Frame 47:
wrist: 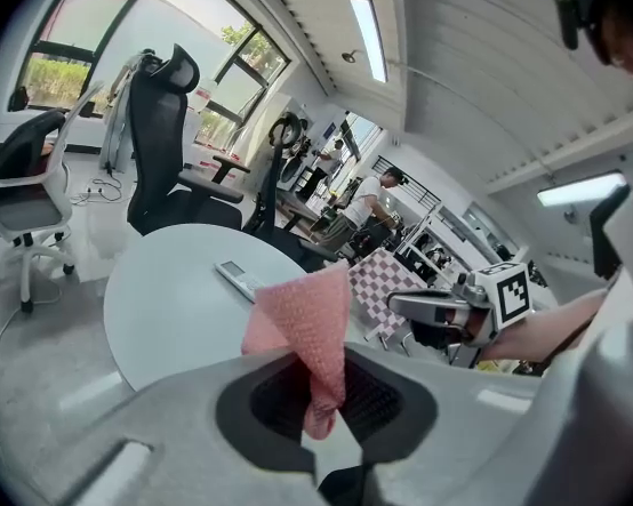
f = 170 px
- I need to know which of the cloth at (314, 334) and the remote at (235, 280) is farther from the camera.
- the remote
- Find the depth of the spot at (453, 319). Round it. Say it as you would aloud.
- seven inches
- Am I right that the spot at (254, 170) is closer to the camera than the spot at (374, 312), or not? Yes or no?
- no
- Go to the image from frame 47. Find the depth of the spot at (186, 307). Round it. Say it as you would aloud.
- nine inches
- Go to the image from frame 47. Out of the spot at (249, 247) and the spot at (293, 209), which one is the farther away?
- the spot at (293, 209)
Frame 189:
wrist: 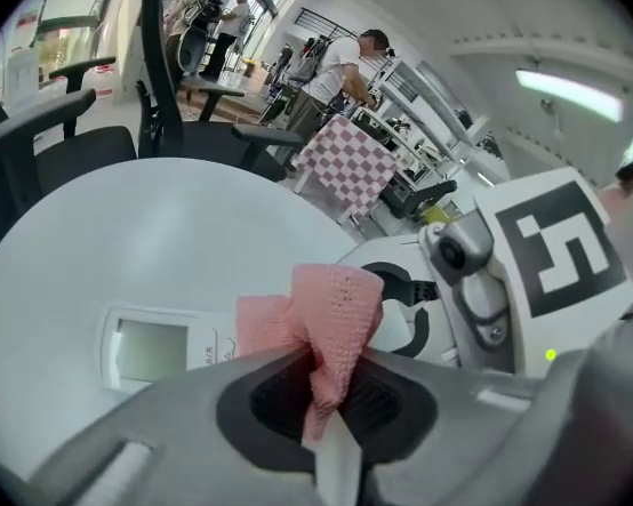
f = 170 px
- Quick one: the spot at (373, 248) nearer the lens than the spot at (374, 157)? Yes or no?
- yes
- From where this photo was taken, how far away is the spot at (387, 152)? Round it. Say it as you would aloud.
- forty-four inches
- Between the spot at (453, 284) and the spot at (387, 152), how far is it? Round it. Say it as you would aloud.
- fifty-four inches
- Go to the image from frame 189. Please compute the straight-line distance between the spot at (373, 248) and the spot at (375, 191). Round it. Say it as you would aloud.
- fifty-four inches
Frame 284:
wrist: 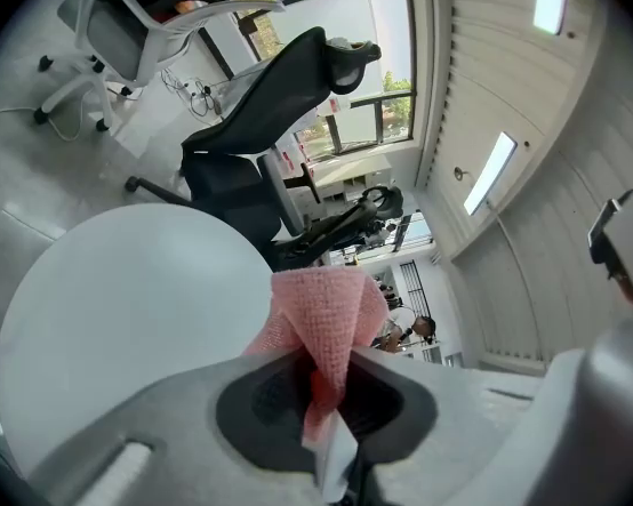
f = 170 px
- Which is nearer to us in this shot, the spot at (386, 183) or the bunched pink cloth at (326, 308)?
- the bunched pink cloth at (326, 308)
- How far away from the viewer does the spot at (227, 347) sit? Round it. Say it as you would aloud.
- eight inches
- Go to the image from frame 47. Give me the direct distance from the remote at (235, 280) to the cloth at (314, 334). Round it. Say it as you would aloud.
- twelve inches
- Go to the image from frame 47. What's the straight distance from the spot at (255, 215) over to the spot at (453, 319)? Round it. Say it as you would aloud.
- thirty-eight inches
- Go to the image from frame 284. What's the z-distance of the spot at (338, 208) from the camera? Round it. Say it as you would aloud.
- one hundred thirty-four inches
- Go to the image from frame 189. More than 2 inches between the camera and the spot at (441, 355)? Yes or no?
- yes
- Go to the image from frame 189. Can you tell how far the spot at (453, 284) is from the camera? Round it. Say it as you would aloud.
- three inches
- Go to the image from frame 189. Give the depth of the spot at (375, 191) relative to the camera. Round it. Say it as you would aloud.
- fifty-two inches
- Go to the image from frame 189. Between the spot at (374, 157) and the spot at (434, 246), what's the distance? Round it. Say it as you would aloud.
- fifty-three inches
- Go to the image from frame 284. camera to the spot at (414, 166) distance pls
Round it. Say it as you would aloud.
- one hundred twenty-two inches
